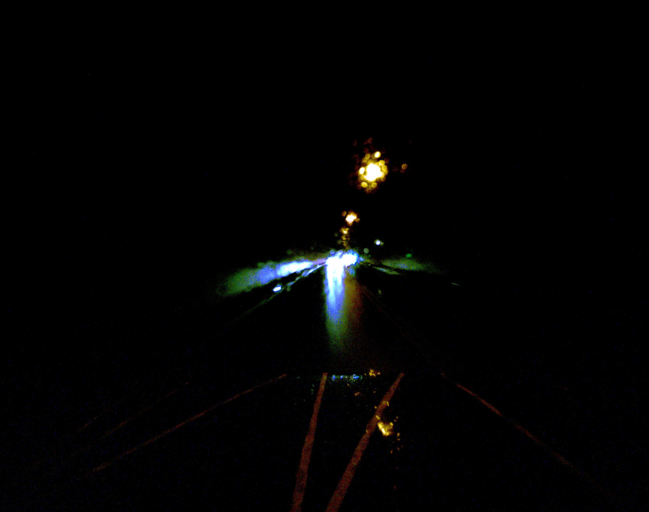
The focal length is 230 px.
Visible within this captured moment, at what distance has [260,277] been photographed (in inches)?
458

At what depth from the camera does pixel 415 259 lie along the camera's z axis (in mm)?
18341

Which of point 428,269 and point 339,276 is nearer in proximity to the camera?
point 428,269

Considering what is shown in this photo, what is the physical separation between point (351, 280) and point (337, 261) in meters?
27.6

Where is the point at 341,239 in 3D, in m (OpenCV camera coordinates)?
(3.17, -3.87, 45.69)

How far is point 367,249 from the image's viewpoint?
4868 cm

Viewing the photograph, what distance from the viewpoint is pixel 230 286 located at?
8.18 m

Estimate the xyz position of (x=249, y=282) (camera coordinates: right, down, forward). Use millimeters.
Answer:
(-3371, 1075, 10031)

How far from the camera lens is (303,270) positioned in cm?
2479

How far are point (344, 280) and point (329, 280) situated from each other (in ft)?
3.36

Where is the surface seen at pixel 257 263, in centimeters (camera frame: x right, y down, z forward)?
(-348, 24, 1153)

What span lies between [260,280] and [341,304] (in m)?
5.21

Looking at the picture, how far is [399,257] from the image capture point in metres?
22.9

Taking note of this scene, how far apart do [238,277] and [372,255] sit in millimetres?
34640

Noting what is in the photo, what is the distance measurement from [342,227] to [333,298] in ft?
60.5

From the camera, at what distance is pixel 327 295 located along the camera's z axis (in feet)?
32.5

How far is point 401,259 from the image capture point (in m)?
21.8

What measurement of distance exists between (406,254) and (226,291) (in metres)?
16.7

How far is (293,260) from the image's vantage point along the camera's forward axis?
854 inches
